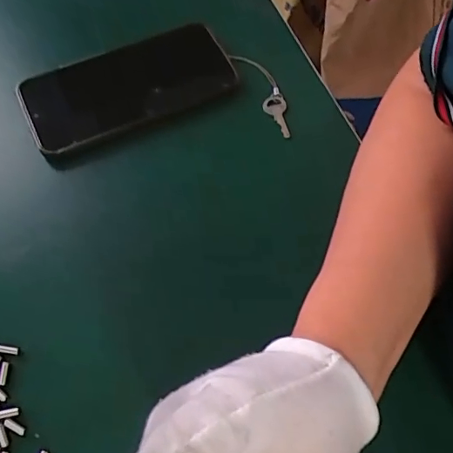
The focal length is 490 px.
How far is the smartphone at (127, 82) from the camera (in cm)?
37.4
